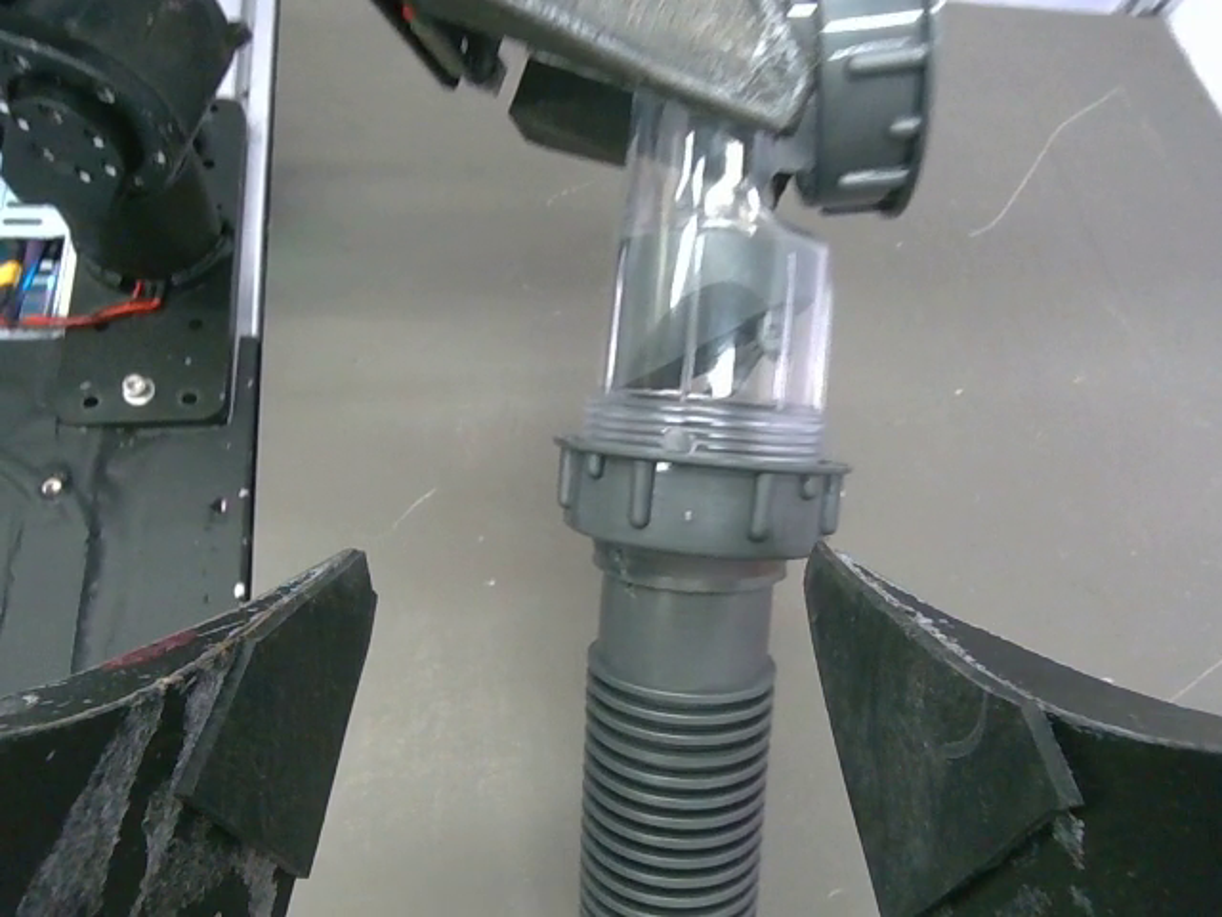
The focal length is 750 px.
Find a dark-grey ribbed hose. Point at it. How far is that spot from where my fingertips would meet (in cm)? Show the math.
Where the fingertips would meet: at (592, 566), depth ≈ 14.9 cm
Dark-grey ribbed hose: at (680, 667), depth ≈ 15.5 cm
Forward = object depth - fingertip depth = 15.5 - 14.9 = 0.6 cm
Right of the fingertips ≈ 1.8 cm
Down from the fingertips ≈ 2.2 cm
Total distance = √(forward² + right² + down²) = √(0.6² + 1.8² + 2.2²) = 2.9 cm
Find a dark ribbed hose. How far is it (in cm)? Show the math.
Position in the image: (676, 763)
Edges: (584, 779), (765, 793)
Size in pixels = √((765 - 584)² + (793 - 779)²) = 182 px
Physical size ≈ 4.0 cm
Distance = focal length × physical size / size in pixels = 750 × 4.0 / 182 = 16.5 cm
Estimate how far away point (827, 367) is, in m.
0.43
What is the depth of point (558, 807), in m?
0.31
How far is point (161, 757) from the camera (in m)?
0.07
